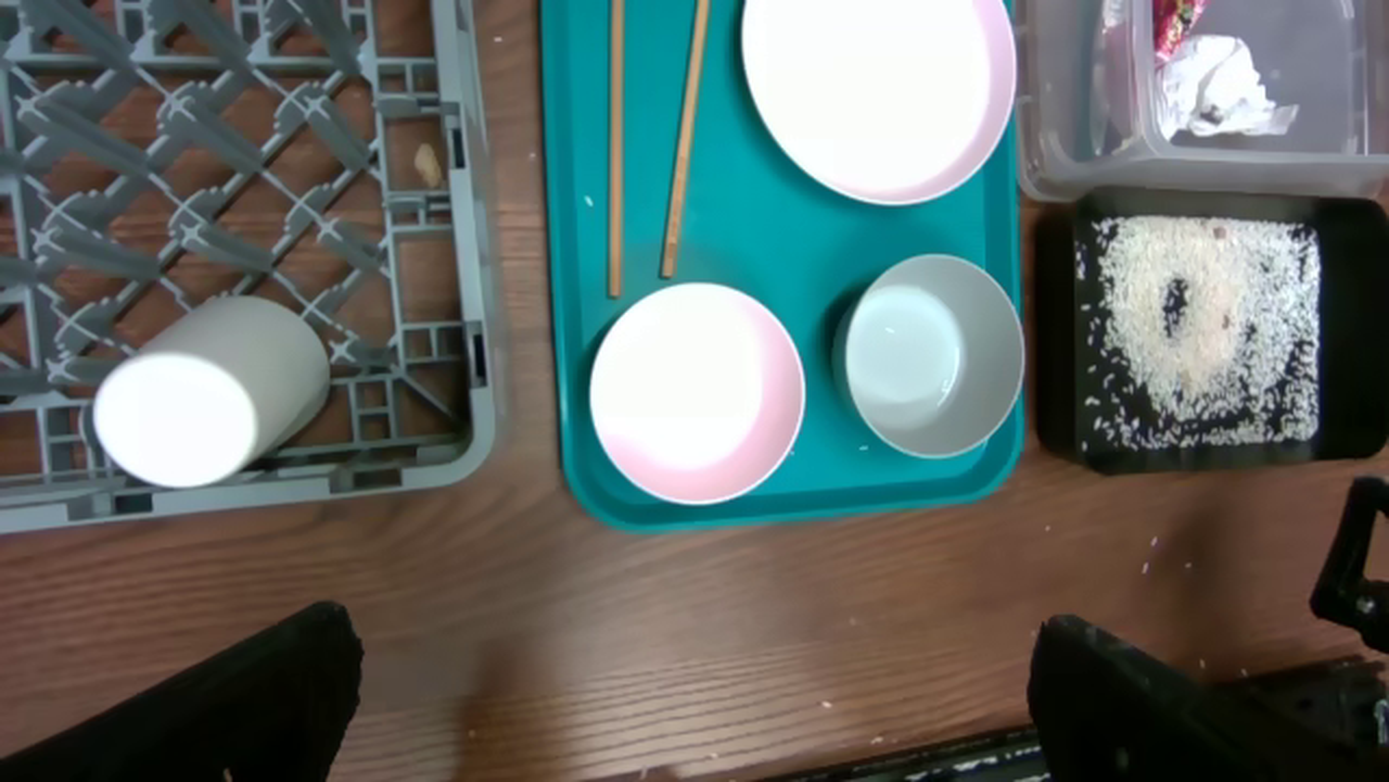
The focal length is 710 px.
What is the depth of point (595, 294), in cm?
41.5
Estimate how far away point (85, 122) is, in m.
0.334
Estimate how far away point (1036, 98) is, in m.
0.476
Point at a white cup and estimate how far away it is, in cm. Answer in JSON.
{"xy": [207, 392], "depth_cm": 27.1}
